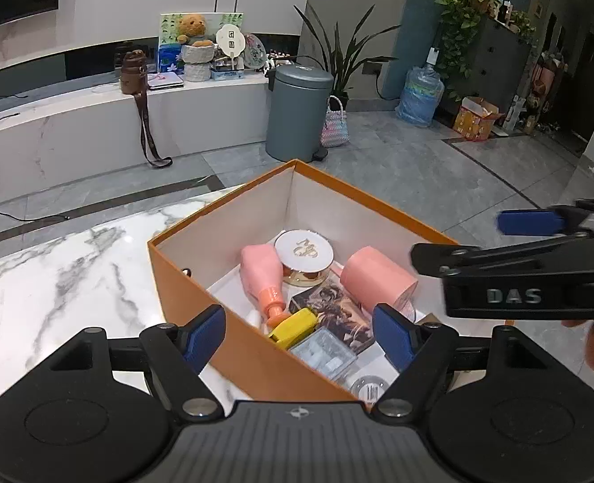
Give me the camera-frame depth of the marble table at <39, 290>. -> Maybe 31.0 cm.
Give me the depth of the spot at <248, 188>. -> Maybe 33.5 cm.
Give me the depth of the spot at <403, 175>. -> Maybe 152.3 cm.
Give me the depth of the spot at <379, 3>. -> Maybe 156.4 cm.
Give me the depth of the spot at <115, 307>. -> Maybe 32.2 cm.
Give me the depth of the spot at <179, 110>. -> Maybe 119.1 cm.
